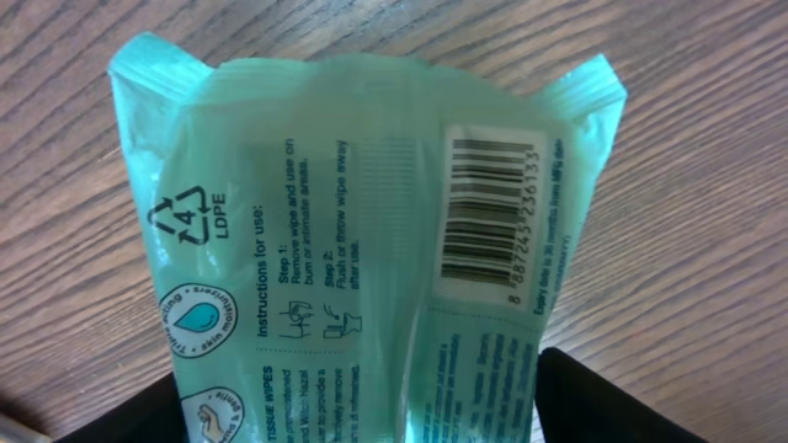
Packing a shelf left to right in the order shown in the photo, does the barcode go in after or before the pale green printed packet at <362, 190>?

after

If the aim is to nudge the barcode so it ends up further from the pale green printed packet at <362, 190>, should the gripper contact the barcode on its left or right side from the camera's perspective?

left

